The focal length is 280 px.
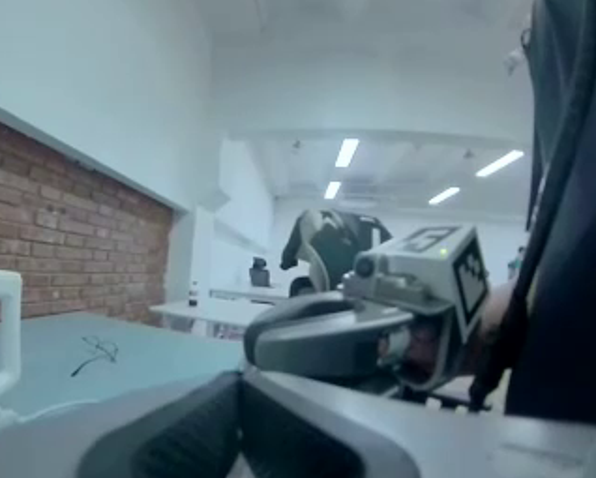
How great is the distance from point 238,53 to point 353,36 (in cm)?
99.7

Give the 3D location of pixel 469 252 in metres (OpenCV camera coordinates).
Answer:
(0.125, 0.010, 0.201)

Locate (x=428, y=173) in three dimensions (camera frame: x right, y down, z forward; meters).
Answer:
(2.248, -1.089, 4.800)

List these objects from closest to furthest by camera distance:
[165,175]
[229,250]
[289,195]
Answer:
[165,175] < [229,250] < [289,195]

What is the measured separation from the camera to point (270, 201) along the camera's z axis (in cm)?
562.4

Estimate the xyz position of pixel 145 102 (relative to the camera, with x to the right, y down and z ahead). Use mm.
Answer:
(-774, -738, 1250)

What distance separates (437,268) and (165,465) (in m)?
0.183

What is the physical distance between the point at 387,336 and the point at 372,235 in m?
0.831

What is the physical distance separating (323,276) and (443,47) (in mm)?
2507

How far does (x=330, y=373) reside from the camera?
0.162m

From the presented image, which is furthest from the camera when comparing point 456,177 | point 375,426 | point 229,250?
point 456,177

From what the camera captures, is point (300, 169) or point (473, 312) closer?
point (473, 312)

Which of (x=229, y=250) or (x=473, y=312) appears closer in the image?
(x=473, y=312)

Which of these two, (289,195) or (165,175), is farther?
(289,195)

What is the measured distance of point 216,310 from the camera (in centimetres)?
158.0

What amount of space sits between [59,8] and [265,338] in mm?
1248

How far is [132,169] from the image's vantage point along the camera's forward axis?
3.919 feet

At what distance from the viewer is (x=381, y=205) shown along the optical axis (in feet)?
18.271

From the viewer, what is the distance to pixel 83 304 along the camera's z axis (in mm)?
1023

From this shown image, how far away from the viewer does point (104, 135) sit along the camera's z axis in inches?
37.73

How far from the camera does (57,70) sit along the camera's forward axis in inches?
25.61

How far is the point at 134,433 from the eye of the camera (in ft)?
0.187

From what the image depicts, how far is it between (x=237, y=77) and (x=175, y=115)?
82.9 cm
